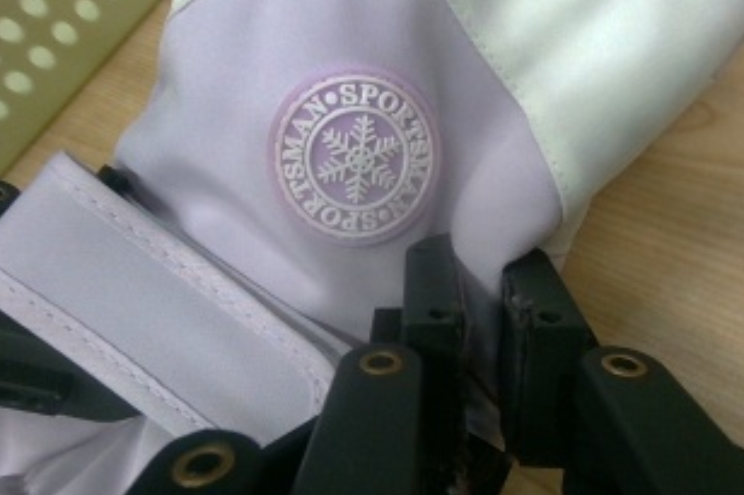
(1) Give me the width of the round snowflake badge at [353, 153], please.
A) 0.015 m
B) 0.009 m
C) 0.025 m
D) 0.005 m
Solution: C
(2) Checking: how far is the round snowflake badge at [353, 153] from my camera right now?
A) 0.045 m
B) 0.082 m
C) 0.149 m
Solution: B
